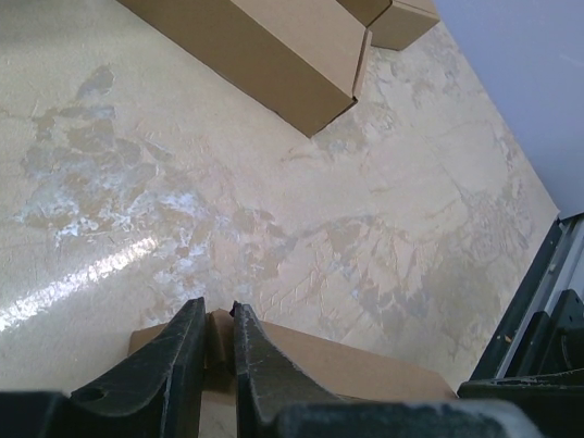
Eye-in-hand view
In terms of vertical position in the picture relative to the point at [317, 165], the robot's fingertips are further down.
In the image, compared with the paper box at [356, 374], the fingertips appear higher.
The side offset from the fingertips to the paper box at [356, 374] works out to 6 cm to the right.
